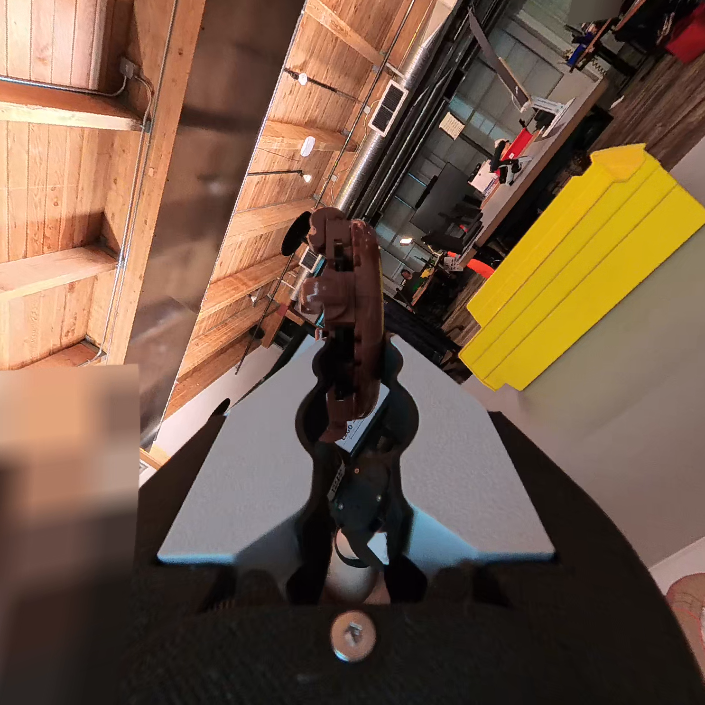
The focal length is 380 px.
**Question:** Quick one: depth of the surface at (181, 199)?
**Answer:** approx. 319.8 cm

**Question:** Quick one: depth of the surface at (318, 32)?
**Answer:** approx. 459.5 cm

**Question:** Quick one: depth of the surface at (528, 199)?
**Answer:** approx. 151.7 cm

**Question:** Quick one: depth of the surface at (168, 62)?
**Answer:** approx. 275.6 cm

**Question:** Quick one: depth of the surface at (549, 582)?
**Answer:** approx. 5.7 cm

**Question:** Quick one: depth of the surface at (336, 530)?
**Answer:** approx. 43.0 cm

